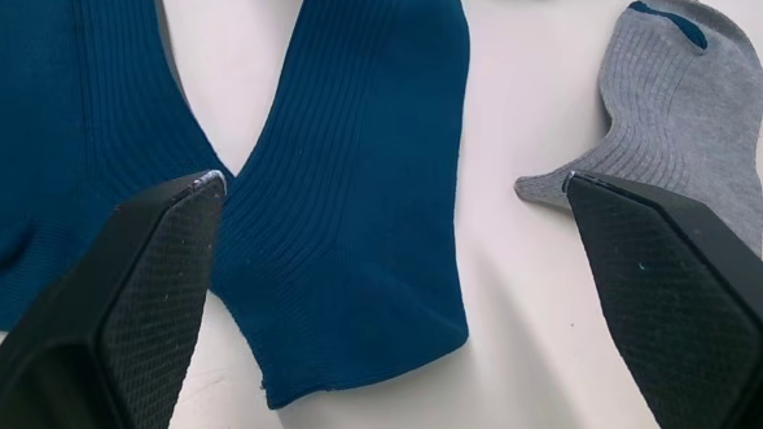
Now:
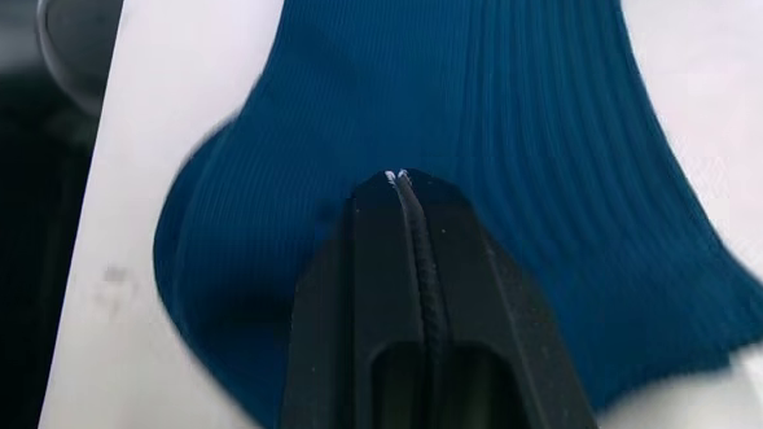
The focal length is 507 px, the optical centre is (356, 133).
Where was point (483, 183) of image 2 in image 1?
[115, 163]
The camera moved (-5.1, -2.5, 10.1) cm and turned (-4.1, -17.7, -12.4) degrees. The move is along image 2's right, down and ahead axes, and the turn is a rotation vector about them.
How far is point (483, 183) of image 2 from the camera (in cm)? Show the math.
Same point in image 1: (115, 163)
Lens distortion: small
Corrected for the turn = (115, 163) rotated by (4.1, 17.7, 12.4) degrees = (289, 94)
Disparity in x = 289 - 483 = -194 px
Pixels from centre = 289 - 356 = -67 px
Depth = (focal length × move right - pixels from centre × move ahead) / disparity = (507 × (-5.1) - (-67) × 10.1) / (-194) = (-2585.7 - (-676.7)) / (-194) = -1909 / (-194) = 9.8 cm
